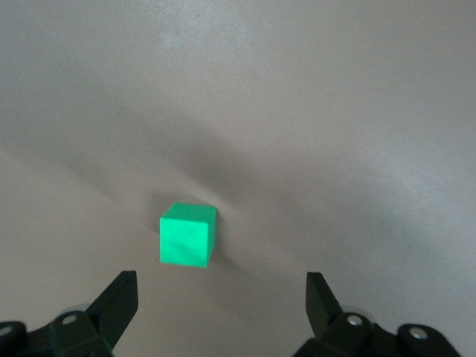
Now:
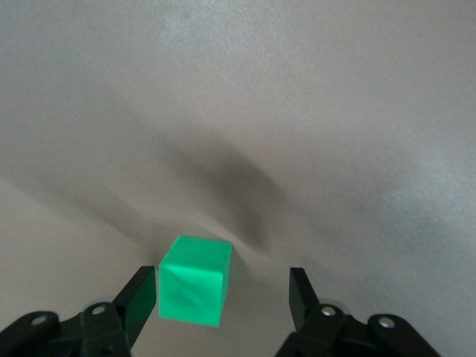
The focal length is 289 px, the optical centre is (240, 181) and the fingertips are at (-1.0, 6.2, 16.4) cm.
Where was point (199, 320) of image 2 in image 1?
[190, 262]
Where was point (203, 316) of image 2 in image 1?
[193, 259]
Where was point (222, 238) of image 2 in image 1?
[209, 204]
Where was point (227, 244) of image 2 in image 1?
[212, 207]
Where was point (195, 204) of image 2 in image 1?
[186, 176]
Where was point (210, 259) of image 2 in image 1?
[199, 215]
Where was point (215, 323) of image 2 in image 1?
[203, 265]
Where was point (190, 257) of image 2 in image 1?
[183, 214]
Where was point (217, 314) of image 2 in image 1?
[205, 257]
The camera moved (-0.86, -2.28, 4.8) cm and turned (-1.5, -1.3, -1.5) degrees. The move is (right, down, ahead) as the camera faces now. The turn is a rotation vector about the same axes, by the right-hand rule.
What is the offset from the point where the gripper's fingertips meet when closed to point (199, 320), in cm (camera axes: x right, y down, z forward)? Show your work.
Match in image 1: (190, 262)
Lens distortion: small
Without the rotation = (190, 262) rotated by (1.5, 1.3, 1.5) degrees = (195, 252)
Disparity in y = 252 − 320 = -68 px
Pixels from centre = 252 − 181 = 71 px
Depth = (focal length × move down − pixels from centre × move ahead) ÷ disparity = (289 × (-2.28) − 71 × 4.8) ÷ (-68) = (-658.92 − 340.8) ÷ (-68) = -999.72 ÷ (-68) = 14.7 cm
Right of the camera = (x − centre x) × depth ÷ focal length = (199 − 240) × 14.7 ÷ 289 = -2.1 cm
Down from the camera = (y − centre y) × depth ÷ focal length = (320 − 181) × 14.7 ÷ 289 = 7.1 cm
From the fingertips = (right, down, depth) − fingertips = (-2.1, 7.1, 14.7) − (-1.0, 6.2, 16.4) = (-1.1, 0.9, -1.7) cm
Between the fingers? yes
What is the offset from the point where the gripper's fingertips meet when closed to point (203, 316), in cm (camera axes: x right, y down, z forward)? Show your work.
Match in image 1: (193, 259)
Lens distortion: small
Without the rotation = (193, 259) rotated by (1.5, 1.3, 1.5) degrees = (198, 250)
Disparity in y = 250 − 316 = -66 px
Pixels from centre = 250 − 181 = 69 px
Depth = (focal length × move down − pixels from centre × move ahead) ÷ disparity = (289 × (-2.28) − 69 × 4.8) ÷ (-66) = (-658.92 − 331.2) ÷ (-66) = -990.12 ÷ (-66) = 15.0 cm
Right of the camera = (x − centre x) × depth ÷ focal length = (203 − 240) × 15.0 ÷ 289 = -1.9 cm
Down from the camera = (y − centre y) × depth ÷ focal length = (316 − 181) × 15.0 ÷ 289 = 7.0 cm
From the fingertips = (right, down, depth) − fingertips = (-1.9, 7.0, 15.0) − (-1.0, 6.2, 16.4) = (-0.9, 0.8, -1.4) cm
Between the fingers? yes
